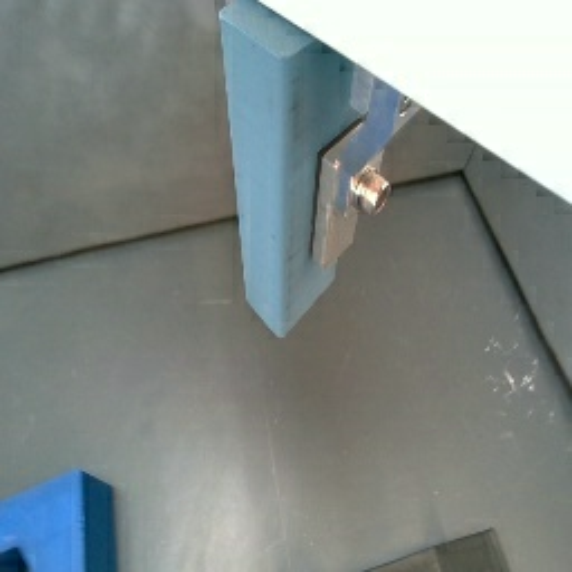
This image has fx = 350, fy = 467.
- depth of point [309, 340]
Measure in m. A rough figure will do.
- Its depth is about 0.31 m.
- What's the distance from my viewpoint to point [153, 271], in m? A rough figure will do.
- The camera is 0.34 m from point [153, 271].
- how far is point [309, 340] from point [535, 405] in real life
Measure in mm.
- They're about 190 mm apart.
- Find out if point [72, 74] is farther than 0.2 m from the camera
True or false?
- true
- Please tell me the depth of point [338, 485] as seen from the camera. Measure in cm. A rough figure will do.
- I'd say 26 cm.
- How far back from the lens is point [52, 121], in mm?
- Maybe 310 mm.
